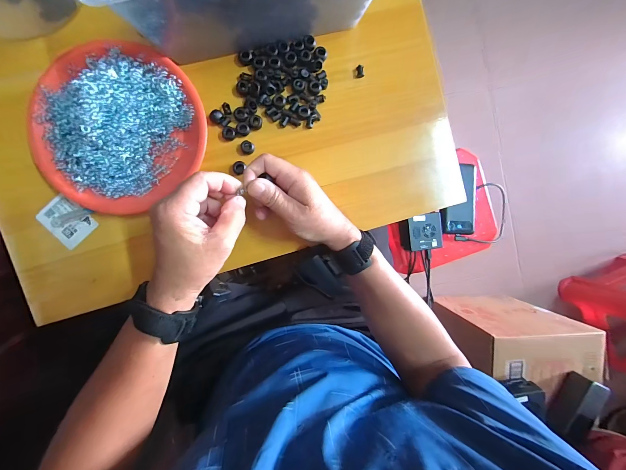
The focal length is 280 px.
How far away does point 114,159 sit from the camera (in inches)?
12.98

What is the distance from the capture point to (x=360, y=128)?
384 mm

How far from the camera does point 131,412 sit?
0.883ft

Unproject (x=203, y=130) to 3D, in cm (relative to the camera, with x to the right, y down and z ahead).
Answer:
(-13.2, -12.6, 33.9)

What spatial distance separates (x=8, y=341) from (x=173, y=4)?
515 mm

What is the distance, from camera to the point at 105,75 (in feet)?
1.011

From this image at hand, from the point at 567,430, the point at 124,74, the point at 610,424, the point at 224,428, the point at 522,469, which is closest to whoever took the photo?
the point at 522,469

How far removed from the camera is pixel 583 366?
24.46 inches

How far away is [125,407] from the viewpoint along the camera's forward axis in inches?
10.42

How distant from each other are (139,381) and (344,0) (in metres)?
0.445

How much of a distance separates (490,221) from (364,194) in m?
0.413

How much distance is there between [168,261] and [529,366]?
2.436 ft

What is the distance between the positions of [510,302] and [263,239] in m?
0.800

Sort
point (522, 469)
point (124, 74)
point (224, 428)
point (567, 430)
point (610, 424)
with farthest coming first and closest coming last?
point (610, 424) > point (567, 430) > point (124, 74) > point (224, 428) > point (522, 469)

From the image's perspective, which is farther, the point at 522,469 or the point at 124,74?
the point at 124,74

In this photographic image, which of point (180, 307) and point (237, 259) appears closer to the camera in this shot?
point (180, 307)

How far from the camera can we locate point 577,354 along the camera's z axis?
2.027ft

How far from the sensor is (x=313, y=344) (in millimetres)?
376

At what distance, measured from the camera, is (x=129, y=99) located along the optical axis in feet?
1.042

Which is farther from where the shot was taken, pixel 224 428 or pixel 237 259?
pixel 237 259

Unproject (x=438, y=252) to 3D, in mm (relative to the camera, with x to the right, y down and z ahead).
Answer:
(289, 41, 645)

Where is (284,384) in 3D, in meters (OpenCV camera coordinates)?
(-0.031, 0.166, 0.313)

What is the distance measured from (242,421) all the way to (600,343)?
2.524 ft
